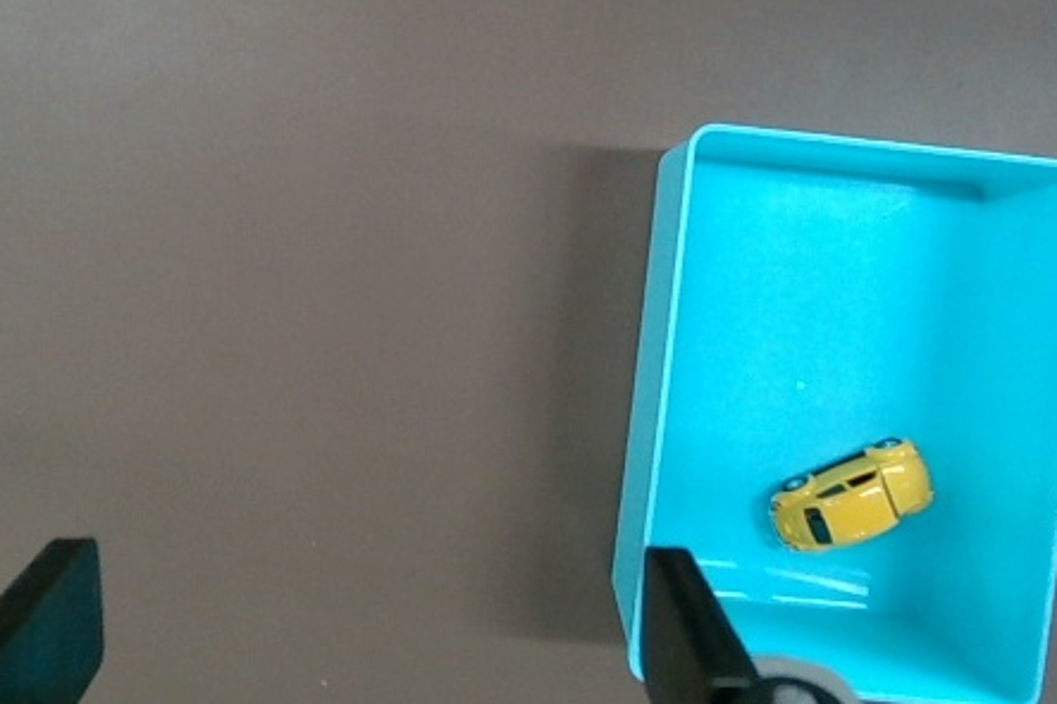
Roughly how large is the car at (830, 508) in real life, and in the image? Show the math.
True size ≈ 10.4 cm
Edges: (776, 531), (928, 467)
Size in pixels = sqrt((928 - 776)^2 + (531 - 467)^2) = 165 px
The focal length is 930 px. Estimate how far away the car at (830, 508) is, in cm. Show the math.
Distance from the camera = focal length * true size / size in pixels = 930 * 10.4 / 165 = 58.6 cm
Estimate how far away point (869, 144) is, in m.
0.505
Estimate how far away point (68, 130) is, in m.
0.603
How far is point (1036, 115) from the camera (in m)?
0.608
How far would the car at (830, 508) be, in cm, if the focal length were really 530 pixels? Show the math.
Distance from the camera = focal length * true size / size in pixels = 530 * 10.4 / 165 = 33.4 cm
